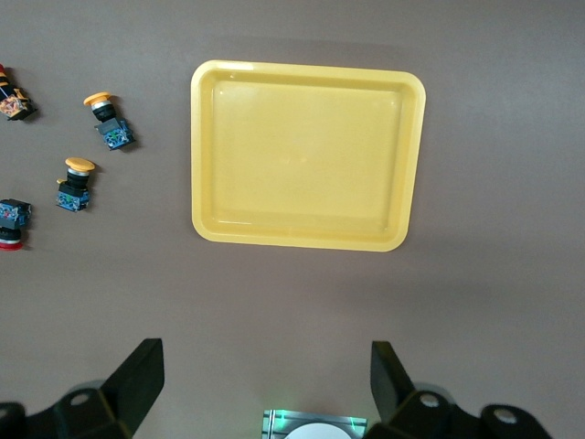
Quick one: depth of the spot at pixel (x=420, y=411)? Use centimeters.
10.0
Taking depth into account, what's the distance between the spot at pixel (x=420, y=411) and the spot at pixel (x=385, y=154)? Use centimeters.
48.0
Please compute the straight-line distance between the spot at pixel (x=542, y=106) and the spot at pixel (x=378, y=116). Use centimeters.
24.1
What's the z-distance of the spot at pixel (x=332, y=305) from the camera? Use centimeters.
60.1
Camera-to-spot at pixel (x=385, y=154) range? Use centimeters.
54.2
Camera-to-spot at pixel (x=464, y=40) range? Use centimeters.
49.9
